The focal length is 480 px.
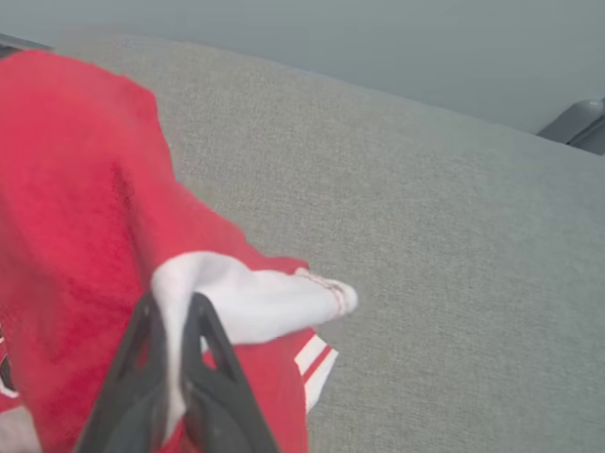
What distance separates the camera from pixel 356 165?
1.196 feet

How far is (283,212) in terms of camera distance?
0.318 m

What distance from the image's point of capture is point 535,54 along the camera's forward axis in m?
0.682

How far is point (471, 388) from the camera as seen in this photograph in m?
0.303

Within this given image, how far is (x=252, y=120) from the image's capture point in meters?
0.356

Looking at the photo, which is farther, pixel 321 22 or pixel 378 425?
pixel 321 22

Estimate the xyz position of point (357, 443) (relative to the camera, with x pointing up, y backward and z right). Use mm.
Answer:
(-114, -261, 28)

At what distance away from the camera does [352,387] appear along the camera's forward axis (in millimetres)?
275

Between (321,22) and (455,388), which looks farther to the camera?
(321,22)

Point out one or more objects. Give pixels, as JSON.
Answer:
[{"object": "red garment", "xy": [46, 185]}]

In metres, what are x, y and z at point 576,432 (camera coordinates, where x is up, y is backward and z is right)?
(-0.120, -0.315, 0.156)

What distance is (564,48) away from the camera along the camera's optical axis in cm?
67.6

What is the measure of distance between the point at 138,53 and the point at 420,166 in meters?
0.234

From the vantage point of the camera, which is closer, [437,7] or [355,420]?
[355,420]

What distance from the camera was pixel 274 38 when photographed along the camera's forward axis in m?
0.660

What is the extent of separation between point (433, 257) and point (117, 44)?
0.937 feet

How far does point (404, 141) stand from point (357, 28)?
0.313 meters

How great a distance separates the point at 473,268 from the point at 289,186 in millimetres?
131
